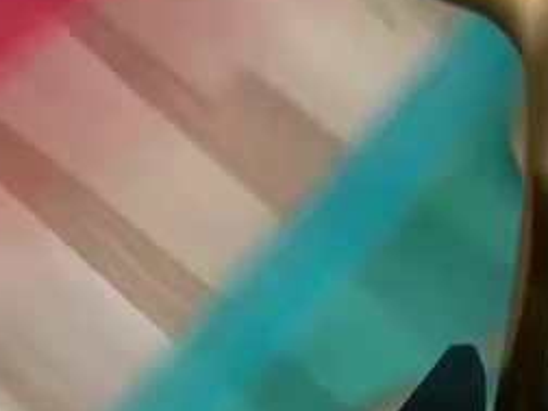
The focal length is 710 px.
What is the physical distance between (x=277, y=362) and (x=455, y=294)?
5.4 centimetres

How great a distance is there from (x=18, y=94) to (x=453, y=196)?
131 millimetres

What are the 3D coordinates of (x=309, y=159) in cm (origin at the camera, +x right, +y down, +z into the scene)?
(1.2, -1.3, 21.4)

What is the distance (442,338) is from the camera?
192 mm

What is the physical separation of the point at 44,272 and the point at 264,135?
0.07 m

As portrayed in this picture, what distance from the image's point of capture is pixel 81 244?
0.22 metres

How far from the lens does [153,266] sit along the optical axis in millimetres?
217

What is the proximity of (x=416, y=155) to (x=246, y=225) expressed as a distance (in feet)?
0.18

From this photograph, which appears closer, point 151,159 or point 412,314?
point 412,314

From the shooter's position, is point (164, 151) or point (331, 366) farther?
point (164, 151)

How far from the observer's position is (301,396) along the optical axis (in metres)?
0.20

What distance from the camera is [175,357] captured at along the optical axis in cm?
20.9

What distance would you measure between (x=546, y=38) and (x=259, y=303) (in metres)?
0.14

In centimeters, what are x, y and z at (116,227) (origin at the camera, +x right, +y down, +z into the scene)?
(-4.4, 0.7, 21.8)

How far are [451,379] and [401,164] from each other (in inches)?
5.00

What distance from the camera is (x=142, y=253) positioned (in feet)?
0.71

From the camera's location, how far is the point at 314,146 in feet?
0.70

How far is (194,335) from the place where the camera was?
0.21 metres

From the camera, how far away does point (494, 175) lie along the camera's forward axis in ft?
0.65

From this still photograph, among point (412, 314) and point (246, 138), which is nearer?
point (412, 314)

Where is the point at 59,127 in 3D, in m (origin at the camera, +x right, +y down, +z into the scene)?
(-0.060, -0.022, 0.225)
